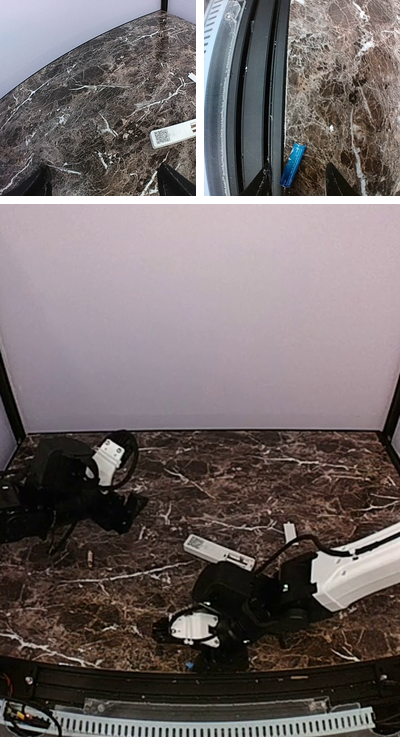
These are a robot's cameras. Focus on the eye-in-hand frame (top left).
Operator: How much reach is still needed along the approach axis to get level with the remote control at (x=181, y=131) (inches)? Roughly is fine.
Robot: About 5 inches
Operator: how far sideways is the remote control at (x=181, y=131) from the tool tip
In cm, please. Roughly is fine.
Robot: Right by 16 centimetres
